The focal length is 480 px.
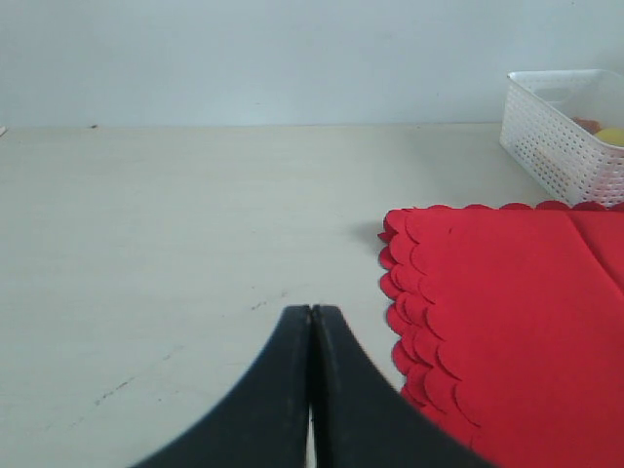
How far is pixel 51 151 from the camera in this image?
60.9 cm

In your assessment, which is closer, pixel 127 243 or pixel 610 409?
pixel 610 409

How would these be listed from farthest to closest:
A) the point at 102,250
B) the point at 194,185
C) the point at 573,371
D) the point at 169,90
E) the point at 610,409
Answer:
the point at 169,90 → the point at 194,185 → the point at 102,250 → the point at 573,371 → the point at 610,409

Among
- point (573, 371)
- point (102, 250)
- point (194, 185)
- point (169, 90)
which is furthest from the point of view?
point (169, 90)

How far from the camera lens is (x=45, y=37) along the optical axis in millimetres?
596

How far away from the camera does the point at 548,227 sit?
456 millimetres

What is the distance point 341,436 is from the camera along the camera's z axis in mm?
65

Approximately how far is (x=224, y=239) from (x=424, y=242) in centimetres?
19.0

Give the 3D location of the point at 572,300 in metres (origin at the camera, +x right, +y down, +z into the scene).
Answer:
(0.209, 0.070, 0.385)

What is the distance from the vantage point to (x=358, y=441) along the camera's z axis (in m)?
0.064

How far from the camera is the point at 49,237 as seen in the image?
46.5cm

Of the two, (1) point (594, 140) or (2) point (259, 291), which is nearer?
(2) point (259, 291)

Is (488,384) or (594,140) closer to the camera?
(488,384)

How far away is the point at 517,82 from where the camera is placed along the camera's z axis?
1.928 feet

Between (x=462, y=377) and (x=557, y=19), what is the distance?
20.35 inches

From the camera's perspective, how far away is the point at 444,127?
0.684 m

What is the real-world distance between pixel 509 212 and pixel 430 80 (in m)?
0.264

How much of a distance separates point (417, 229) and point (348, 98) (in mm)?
281

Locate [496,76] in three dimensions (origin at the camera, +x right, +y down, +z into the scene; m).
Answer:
(0.257, -0.187, 0.667)

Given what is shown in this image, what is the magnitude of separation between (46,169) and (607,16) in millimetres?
729

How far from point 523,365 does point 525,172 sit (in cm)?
31.1

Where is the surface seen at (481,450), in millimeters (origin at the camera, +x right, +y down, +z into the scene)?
(100, 140, 284)

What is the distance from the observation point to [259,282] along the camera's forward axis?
0.416 m
